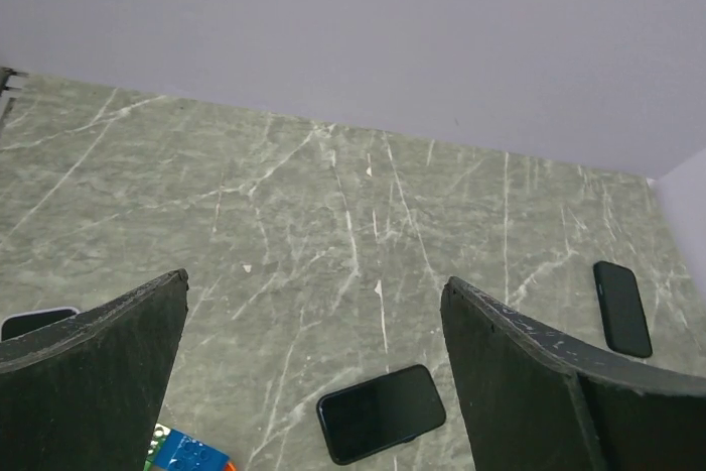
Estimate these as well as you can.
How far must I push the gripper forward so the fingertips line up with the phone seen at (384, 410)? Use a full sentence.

Along the gripper's pointing direction, the phone seen at (384, 410) lies ahead of the fingertips by 7.9 cm.

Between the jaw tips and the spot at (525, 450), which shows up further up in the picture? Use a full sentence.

The jaw tips are further up in the picture.

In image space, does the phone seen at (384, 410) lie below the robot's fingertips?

Yes.

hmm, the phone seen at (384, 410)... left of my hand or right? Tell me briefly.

The phone seen at (384, 410) lies to the gripper's right.

